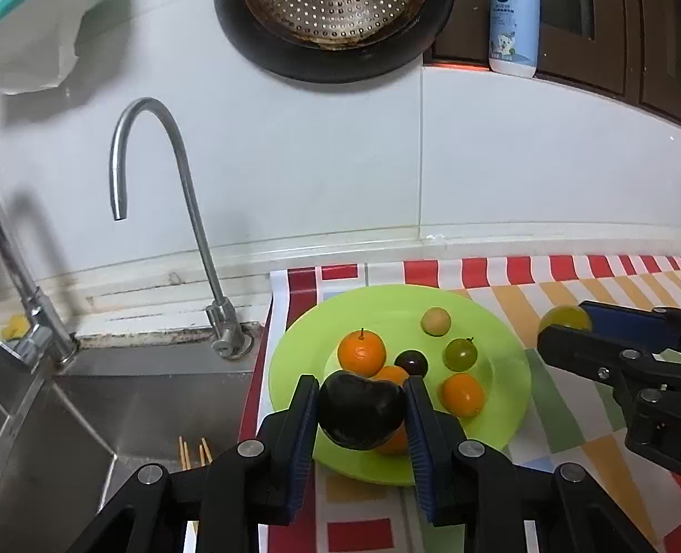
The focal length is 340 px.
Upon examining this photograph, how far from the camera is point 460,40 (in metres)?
0.329

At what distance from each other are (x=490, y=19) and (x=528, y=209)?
0.820ft

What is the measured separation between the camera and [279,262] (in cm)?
39.1

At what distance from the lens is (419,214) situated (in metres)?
0.386

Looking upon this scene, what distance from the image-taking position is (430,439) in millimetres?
83

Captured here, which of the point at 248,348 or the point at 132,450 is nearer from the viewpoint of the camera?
the point at 132,450

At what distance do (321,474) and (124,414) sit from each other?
0.736 ft

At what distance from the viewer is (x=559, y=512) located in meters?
0.051

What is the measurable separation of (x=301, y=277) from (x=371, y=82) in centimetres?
22.8

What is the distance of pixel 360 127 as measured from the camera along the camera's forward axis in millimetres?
329

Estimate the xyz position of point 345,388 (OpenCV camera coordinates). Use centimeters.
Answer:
(0.1, 3.7, 10.8)

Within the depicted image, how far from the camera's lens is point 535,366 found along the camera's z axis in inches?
10.68

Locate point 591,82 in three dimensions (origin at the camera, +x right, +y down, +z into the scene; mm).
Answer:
(363, -299, 342)

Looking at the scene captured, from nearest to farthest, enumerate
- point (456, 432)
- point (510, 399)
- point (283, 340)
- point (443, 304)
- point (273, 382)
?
point (456, 432), point (510, 399), point (273, 382), point (283, 340), point (443, 304)

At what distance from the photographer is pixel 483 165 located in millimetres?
353

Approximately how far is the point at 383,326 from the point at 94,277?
1.321 ft

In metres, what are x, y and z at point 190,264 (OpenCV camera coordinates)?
(-0.186, -0.017, 0.394)

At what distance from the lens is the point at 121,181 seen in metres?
0.142

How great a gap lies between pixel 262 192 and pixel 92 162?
0.733 ft

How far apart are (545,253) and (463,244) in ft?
0.417

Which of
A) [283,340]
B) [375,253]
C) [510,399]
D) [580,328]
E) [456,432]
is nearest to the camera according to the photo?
[456,432]

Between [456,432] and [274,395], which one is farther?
[274,395]

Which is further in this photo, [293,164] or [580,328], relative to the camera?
[293,164]
